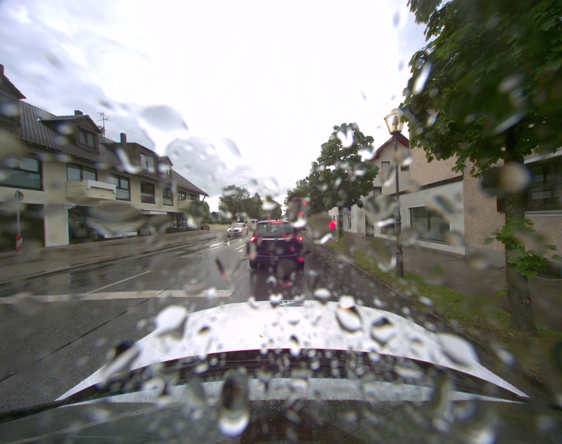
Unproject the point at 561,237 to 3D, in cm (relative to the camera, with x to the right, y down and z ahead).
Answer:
(621, 37, 472)

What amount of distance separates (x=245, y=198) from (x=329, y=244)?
141 ft

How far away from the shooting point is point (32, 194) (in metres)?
12.1

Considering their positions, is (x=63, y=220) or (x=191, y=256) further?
(x=63, y=220)

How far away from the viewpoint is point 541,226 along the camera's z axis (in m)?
5.10

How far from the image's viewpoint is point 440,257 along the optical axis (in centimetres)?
803

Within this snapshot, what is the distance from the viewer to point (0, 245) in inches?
335

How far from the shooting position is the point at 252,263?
6346mm

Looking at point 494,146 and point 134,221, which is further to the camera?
point 134,221

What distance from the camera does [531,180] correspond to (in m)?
5.61

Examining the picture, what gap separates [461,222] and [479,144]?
6275 millimetres

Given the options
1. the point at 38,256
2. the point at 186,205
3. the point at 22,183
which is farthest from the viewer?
the point at 186,205

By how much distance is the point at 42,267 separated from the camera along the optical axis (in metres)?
8.09

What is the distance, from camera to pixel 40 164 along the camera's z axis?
12805mm

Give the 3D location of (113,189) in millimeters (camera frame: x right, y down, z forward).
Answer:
(-13041, -2366, 15993)

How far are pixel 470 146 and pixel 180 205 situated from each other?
29.5 meters

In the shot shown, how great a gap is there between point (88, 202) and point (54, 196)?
7.18ft

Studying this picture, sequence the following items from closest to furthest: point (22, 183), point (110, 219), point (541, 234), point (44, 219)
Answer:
point (541, 234)
point (22, 183)
point (44, 219)
point (110, 219)

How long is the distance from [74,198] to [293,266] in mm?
17049

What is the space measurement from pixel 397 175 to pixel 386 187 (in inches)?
639

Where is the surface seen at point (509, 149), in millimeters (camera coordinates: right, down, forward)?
(2639, -826, 2468)

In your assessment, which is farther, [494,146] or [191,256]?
[191,256]

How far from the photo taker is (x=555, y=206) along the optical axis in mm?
4852
